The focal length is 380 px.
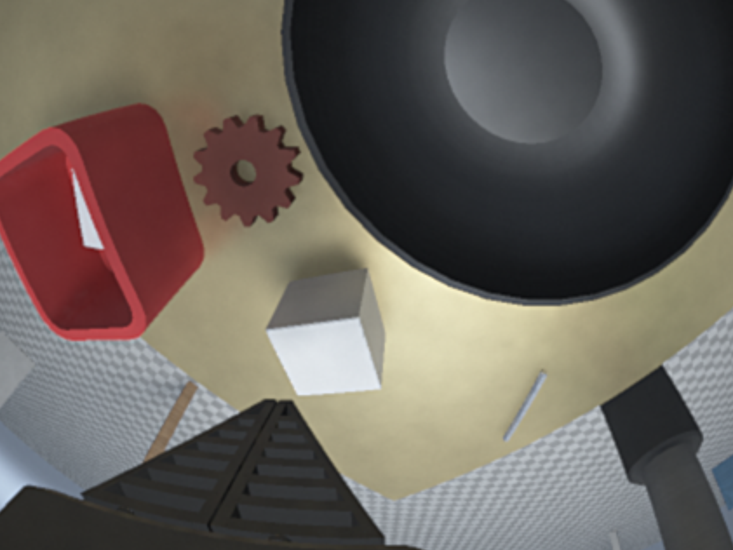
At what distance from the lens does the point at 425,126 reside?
0.153 m

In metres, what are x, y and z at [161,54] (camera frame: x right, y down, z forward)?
(-0.103, -0.113, 0.149)

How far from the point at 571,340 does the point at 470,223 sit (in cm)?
11.9

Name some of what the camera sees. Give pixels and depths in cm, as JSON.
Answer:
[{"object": "bowl", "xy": [521, 75], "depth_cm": 14.0}, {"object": "block", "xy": [329, 333], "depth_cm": 16.7}, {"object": "bin", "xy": [122, 213], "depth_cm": 13.7}, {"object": "gear", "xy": [265, 162], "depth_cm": 16.7}]

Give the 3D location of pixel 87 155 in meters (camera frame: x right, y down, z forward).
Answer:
(-0.110, -0.049, 0.116)

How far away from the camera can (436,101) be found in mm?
150

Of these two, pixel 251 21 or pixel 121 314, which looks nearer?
pixel 251 21

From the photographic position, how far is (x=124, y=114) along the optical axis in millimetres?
142

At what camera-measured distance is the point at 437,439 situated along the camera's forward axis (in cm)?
27.0

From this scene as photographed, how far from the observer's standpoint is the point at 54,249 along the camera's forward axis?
17.0 cm

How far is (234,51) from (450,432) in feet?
0.929

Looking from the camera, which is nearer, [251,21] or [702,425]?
[251,21]

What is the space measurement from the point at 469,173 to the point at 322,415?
20.0 cm

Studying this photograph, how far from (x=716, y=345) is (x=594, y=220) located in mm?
1696

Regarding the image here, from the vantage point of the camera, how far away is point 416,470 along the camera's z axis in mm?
296

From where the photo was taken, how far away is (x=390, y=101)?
0.474 feet

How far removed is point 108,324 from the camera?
0.525ft

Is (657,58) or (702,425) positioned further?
(702,425)
